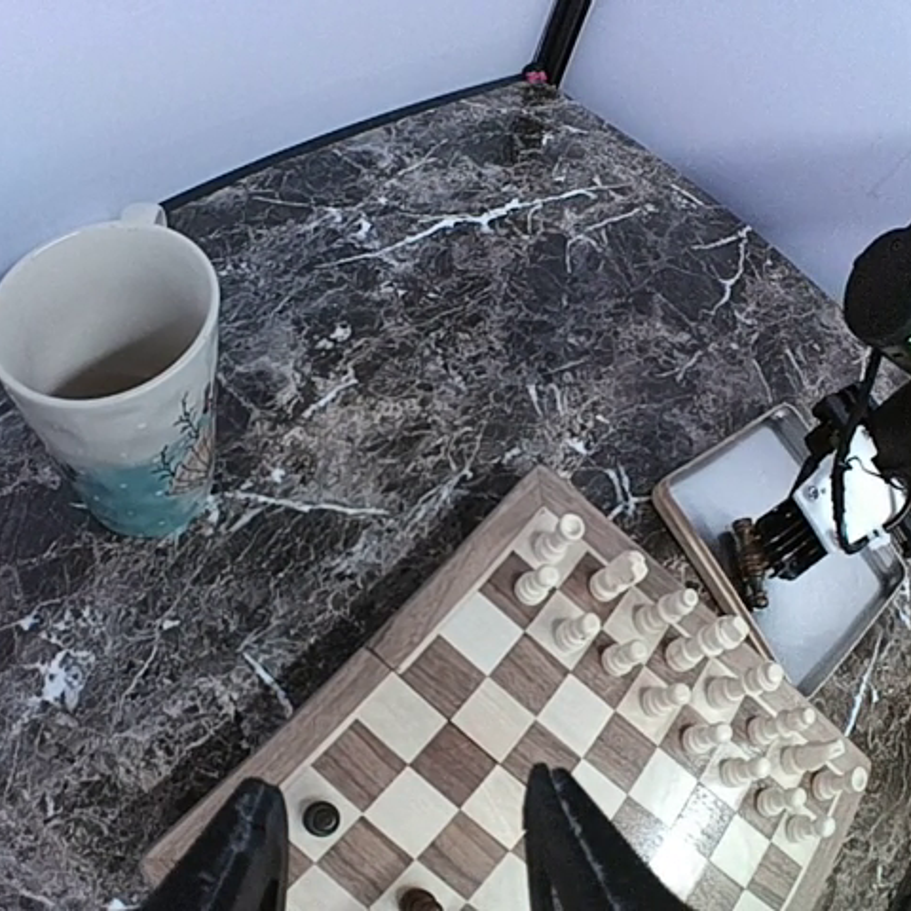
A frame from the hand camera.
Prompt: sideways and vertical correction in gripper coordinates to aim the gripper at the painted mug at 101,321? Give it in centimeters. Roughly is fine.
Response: left 14, up 3

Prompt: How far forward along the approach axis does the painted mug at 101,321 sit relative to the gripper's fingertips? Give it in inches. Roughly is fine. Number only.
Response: 8

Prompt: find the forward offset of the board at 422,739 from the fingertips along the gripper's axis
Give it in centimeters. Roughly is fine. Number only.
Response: 13

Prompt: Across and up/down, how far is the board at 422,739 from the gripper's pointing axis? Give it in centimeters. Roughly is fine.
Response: right 1, down 14

